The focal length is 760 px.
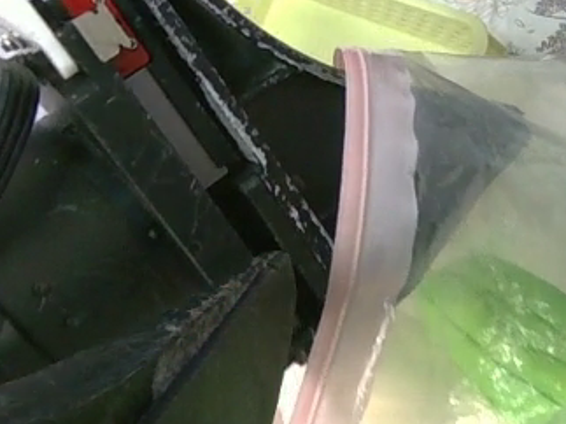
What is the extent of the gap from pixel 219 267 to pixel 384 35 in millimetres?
430

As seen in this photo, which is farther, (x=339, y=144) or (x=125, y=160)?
(x=339, y=144)

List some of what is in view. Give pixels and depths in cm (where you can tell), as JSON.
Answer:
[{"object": "zipper", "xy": [365, 258], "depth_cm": 16.6}, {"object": "green leaf", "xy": [531, 353]}]

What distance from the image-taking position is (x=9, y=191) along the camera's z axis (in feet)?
0.542

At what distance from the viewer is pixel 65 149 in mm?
167

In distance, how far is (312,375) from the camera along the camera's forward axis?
17.1 cm

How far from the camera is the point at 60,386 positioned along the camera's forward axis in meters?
0.091

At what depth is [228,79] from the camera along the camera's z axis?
6.68 inches

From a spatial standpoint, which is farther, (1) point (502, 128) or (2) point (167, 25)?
(1) point (502, 128)

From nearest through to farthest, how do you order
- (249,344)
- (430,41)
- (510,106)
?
(249,344), (510,106), (430,41)

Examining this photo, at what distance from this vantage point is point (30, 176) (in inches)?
6.55

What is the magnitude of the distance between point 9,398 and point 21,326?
0.075 meters

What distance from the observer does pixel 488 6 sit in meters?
0.501

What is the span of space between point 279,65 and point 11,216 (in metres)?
0.061

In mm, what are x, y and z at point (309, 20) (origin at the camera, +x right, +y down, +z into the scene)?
(23, -155, 617)

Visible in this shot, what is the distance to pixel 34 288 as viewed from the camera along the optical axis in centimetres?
16.2

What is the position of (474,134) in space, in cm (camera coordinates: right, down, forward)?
(4.9, -2.0, 19.2)

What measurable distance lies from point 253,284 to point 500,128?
97mm
